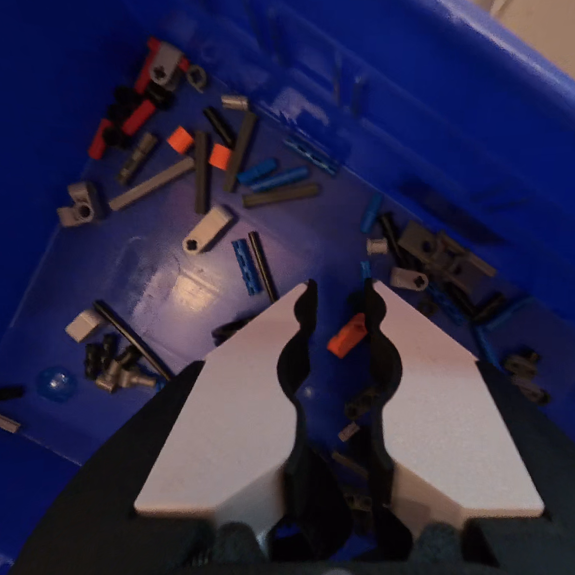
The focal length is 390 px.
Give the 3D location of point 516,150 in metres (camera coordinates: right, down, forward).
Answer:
(0.048, -0.028, 0.078)

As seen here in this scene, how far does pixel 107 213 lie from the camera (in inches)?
7.06

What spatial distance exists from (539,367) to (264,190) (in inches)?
5.68

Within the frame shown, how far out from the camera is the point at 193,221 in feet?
0.574

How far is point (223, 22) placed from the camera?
0.116 m

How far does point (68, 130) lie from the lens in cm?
16.0

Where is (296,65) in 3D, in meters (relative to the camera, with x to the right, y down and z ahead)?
(0.004, -0.058, 0.110)

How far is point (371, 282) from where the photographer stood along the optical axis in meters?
0.128

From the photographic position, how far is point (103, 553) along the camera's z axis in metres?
0.058

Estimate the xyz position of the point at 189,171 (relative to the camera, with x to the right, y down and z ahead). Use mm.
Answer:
(-38, -46, 173)

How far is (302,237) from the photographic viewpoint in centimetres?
16.9

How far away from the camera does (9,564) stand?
5.82 inches

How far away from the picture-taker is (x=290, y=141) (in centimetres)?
16.0
